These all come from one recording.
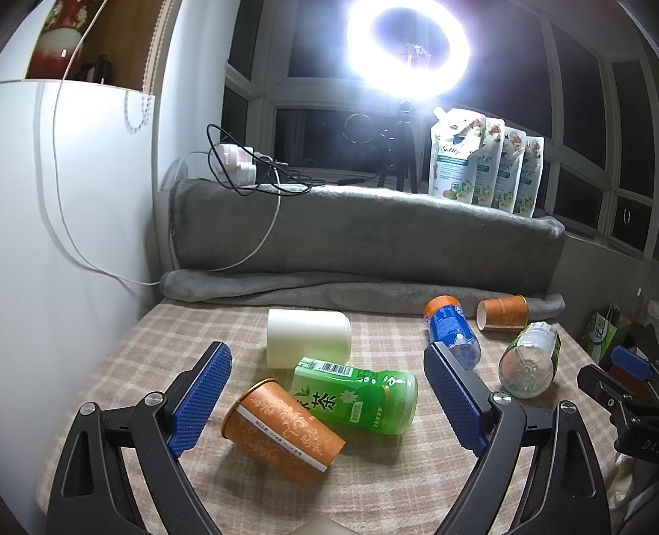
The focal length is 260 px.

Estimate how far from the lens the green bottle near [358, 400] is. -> About 21.3 cm from the camera.
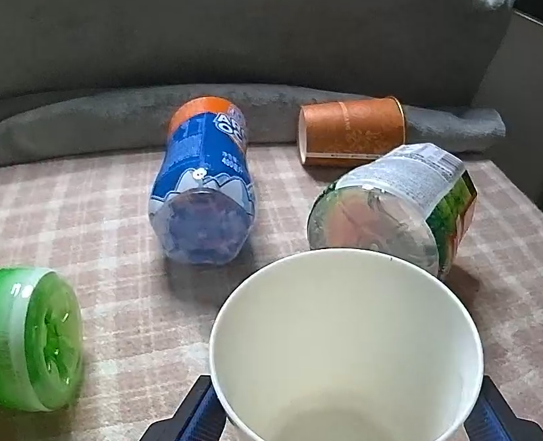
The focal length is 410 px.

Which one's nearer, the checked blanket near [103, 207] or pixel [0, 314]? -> Pixel [0, 314], I think.
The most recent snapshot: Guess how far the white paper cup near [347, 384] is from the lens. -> 15.2 cm or so.
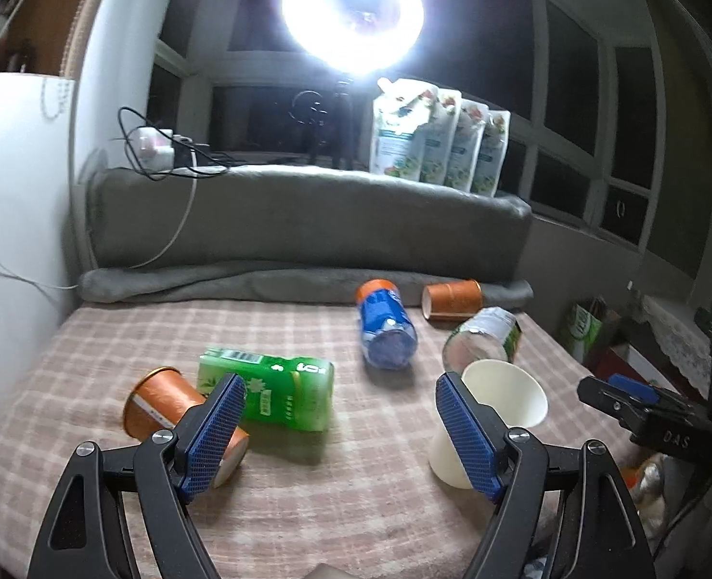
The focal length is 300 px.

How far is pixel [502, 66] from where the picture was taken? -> Its depth is about 103.9 cm.
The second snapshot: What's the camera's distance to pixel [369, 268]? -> 13.2 cm or so.
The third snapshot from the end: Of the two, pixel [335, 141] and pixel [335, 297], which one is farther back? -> Pixel [335, 141] is farther.
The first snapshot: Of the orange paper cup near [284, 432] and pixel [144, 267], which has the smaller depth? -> The orange paper cup near [284, 432] is in front.
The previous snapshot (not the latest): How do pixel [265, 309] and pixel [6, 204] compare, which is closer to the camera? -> That's pixel [265, 309].
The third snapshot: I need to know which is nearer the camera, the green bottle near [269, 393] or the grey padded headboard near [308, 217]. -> The green bottle is in front.
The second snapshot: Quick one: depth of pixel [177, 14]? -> It's 33.1 cm away.
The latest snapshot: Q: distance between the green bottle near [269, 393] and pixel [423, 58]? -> About 140.1 cm apart.
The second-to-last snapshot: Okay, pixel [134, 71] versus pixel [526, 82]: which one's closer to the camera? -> Should be pixel [134, 71].
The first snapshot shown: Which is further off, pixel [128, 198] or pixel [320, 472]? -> Pixel [128, 198], it's more distant.
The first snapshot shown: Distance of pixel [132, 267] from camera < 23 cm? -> no
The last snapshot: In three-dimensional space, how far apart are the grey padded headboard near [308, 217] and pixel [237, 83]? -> It comes to 93.0 cm.
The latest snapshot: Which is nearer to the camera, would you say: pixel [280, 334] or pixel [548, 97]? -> Pixel [280, 334], by the look of it.
